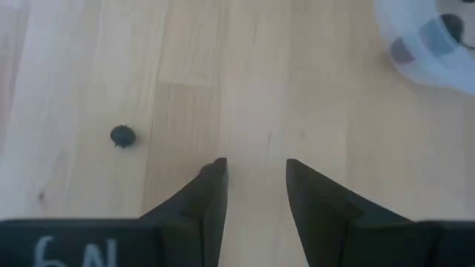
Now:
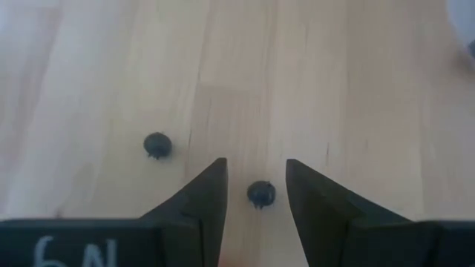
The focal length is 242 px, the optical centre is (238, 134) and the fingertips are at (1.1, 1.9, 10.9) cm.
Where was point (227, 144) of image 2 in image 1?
[183, 135]
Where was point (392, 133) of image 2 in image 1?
[324, 124]
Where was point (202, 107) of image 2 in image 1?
[162, 102]
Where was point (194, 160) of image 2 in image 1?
[156, 149]
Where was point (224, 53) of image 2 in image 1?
[180, 51]
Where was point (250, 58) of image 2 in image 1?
[204, 55]
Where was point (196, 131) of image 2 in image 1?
[156, 124]
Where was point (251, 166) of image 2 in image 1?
[204, 152]
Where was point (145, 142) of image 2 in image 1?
[111, 133]
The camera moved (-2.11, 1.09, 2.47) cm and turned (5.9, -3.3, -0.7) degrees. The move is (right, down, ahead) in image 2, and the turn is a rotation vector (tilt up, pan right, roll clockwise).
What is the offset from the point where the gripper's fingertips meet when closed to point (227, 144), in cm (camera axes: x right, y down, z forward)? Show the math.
Same point in image 1: (183, 135)
Lens distortion: small
Without the rotation = (183, 135) rotated by (-5.9, 3.3, 0.7) degrees = (197, 159)
Shift in x = 197 - 227 = -30 px
Pixels from centre = 197 - 238 = -41 px
Depth = (focal length * move right - pixels from centre * move ahead) / shift = (242 * (-2.11) - (-41) * 2.47) / (-30) = (-510.62 - (-101.27)) / (-30) = -409.35 / (-30) = 13.6 cm
Right of the camera = (x - centre x) * depth / focal length = (227 - 238) * 13.6 / 242 = -0.6 cm
Down from the camera = (y - centre y) * depth / focal length = (144 - 134) * 13.6 / 242 = 0.6 cm
Offset = (right, down, depth) - fingertips = (-0.6, 0.6, 13.6) - (1.1, 1.9, 10.9) = (-1.7, -1.3, 2.7) cm
Between the fingers? no
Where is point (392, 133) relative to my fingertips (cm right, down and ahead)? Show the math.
Same point in image 1: (324, 124)
Lens distortion: small
Without the rotation = (324, 124) rotated by (-5.9, 3.3, 0.7) degrees = (340, 150)
Shift in x = 340 - 392 = -52 px
Pixels from centre = 340 - 238 = 102 px
Depth = (focal length * move right - pixels from centre * move ahead) / shift = (242 * (-2.11) - 102 * 2.47) / (-52) = (-510.62 - 251.94) / (-52) = -762.56 / (-52) = 14.7 cm
Right of the camera ≈ 9.5 cm
Down from the camera ≈ -0.1 cm
Offset = (right, down, depth) - fingertips = (9.5, -0.1, 14.7) - (1.1, 1.9, 10.9) = (8.4, -2.0, 3.8) cm
Between the fingers? no
